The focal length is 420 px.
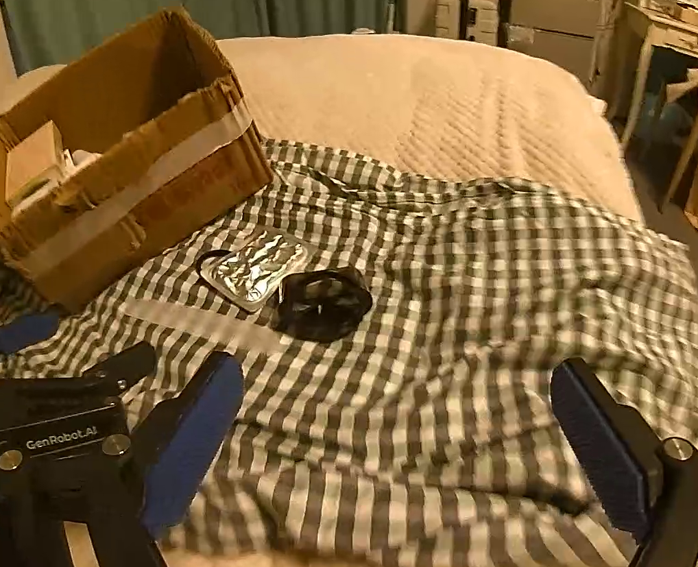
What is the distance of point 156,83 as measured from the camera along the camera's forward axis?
0.46 meters

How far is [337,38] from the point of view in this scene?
1.981 ft

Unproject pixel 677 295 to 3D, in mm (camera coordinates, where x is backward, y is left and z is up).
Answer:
(-286, -282, -18)

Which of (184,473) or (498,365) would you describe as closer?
(184,473)

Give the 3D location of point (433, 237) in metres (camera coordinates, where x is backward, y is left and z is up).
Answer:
(-0.371, -0.075, 0.041)

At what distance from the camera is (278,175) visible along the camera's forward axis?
0.44 meters

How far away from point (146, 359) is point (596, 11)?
1935mm

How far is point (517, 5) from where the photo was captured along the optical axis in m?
1.36

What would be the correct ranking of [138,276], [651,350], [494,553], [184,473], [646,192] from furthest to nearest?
[646,192] → [138,276] → [651,350] → [494,553] → [184,473]

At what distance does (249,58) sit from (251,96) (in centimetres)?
12.7

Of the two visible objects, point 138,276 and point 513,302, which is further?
point 138,276

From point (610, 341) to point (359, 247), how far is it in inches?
9.08

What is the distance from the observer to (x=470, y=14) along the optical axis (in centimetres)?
142.5

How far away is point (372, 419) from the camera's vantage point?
0.893 ft

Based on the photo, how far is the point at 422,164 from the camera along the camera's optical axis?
427 mm

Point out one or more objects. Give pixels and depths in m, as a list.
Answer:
- cream bed (434,97): 0.464 m
- gingham cloth (468,275): 0.333 m

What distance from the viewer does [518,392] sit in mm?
263

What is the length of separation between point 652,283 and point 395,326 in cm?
22.1
